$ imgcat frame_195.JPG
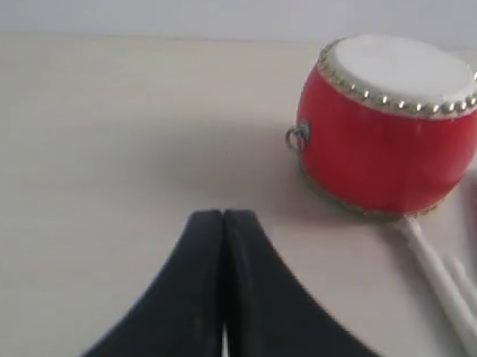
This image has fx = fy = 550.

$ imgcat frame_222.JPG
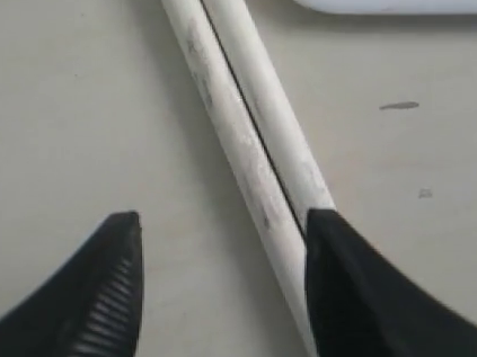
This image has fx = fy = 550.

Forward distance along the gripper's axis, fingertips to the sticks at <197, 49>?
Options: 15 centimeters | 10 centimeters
10 centimeters
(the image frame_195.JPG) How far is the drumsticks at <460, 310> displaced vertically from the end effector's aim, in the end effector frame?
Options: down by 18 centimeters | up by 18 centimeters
down by 18 centimeters
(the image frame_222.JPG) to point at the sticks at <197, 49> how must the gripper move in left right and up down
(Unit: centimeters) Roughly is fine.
left by 1 centimeter, then up by 2 centimeters
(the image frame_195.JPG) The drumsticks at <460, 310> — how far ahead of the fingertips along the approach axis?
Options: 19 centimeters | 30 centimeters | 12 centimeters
19 centimeters
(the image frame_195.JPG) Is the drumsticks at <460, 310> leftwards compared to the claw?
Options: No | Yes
No
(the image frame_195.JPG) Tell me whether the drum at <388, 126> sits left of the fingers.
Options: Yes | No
No
